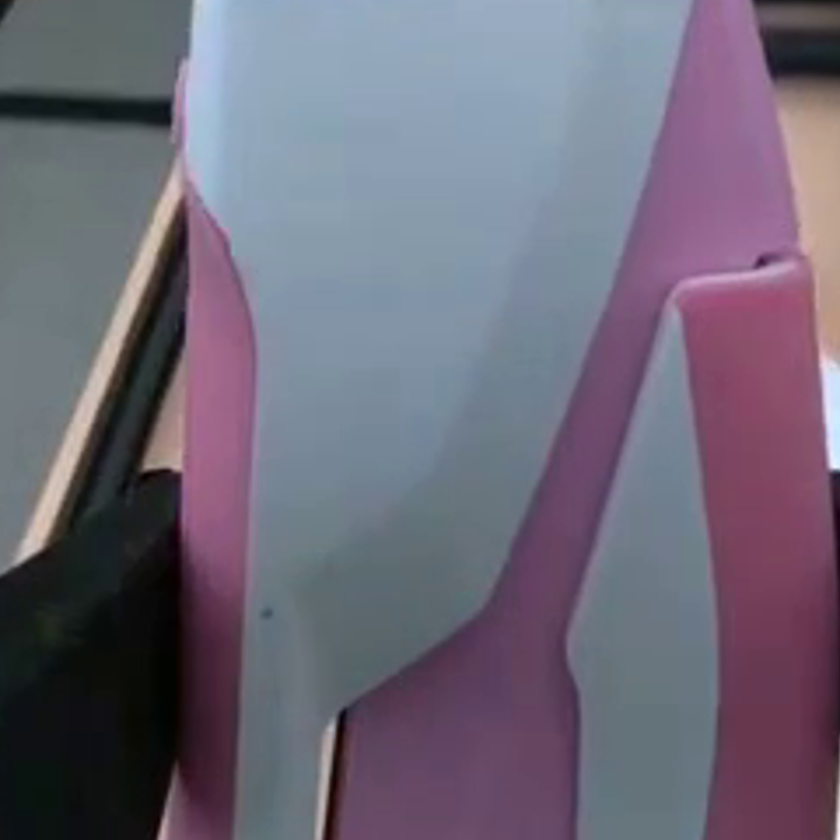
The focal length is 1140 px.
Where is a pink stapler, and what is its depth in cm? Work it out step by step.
Location: (512, 512)
Opposite edges: (187, 416), (820, 416)
Apparent size = 820 − 187 = 633 px
True size ≈ 4.9 cm
Distance = focal length × true size ÷ apparent size = 1140 × 4.9 ÷ 633 = 8.8 cm
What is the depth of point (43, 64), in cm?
200.7
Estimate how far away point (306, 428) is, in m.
0.084
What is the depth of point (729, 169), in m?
0.084
